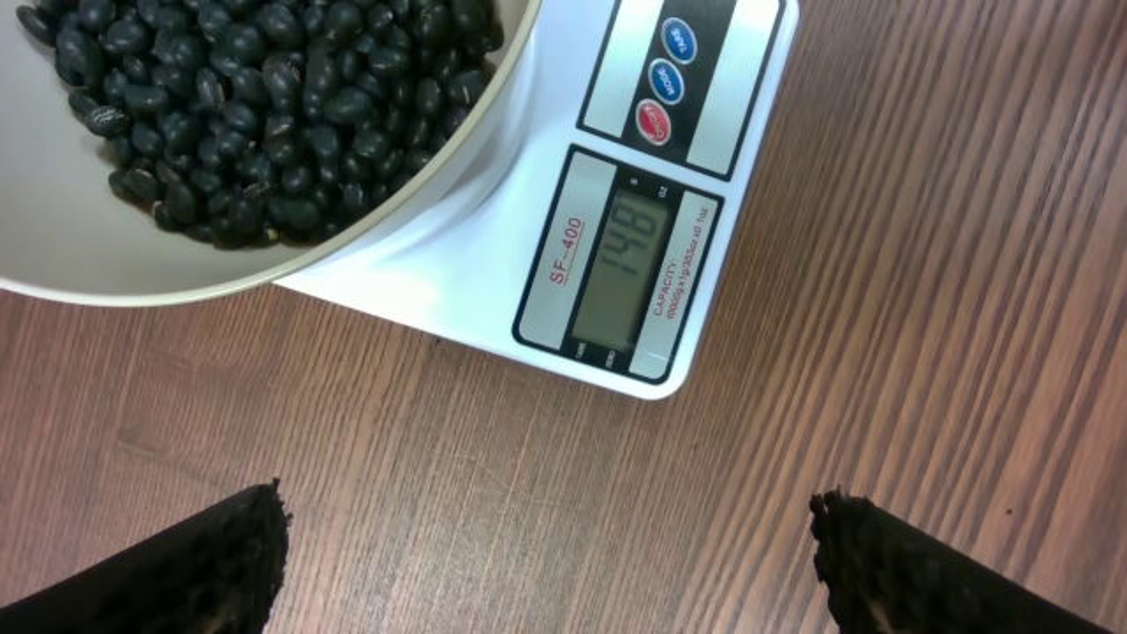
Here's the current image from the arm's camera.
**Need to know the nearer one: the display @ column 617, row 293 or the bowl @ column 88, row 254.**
bowl

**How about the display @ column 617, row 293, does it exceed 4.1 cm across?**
No.

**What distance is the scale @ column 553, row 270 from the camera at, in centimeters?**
18.8

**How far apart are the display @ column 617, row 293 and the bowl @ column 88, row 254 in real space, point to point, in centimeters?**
14.2

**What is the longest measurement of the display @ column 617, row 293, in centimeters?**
5.0

